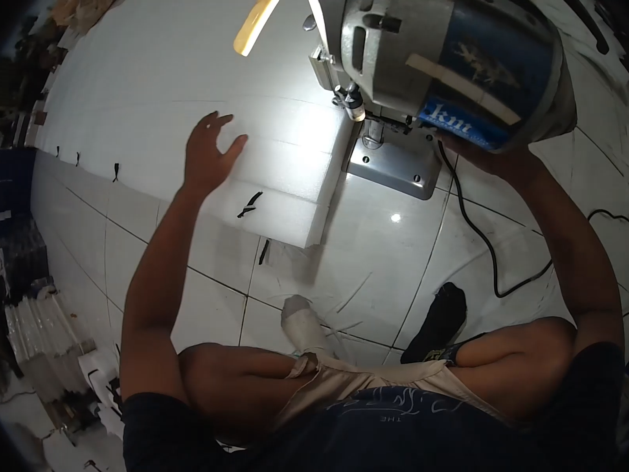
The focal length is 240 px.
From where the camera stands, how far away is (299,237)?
1.417 feet

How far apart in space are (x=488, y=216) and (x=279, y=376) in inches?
21.61

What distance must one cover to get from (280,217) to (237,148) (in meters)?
0.144

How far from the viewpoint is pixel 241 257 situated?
2.008 feet

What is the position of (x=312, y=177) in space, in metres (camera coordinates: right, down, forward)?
(-0.003, -0.101, 0.408)

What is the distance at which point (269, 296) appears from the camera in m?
0.610

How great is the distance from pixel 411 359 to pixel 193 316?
25.59 inches

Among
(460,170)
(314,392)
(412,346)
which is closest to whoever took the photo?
(314,392)

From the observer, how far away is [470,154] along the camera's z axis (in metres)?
0.249

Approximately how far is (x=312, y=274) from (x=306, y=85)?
0.420 metres

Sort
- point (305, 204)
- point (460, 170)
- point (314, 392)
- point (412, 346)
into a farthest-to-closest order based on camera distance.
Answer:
point (412, 346)
point (460, 170)
point (305, 204)
point (314, 392)

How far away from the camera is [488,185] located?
460mm

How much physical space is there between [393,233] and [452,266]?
0.534 ft

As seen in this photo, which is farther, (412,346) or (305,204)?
(412,346)

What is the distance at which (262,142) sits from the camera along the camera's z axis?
41.3 centimetres

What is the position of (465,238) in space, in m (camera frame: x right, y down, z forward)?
(0.346, 0.005, 0.477)

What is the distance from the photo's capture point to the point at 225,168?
1.196ft

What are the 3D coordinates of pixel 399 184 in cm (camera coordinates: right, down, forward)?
(18.8, -11.5, 50.4)

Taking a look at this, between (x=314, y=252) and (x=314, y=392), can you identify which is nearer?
(x=314, y=392)

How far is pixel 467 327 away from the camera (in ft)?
1.594

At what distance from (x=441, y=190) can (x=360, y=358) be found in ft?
1.516

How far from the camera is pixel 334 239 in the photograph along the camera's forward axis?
1.809 ft
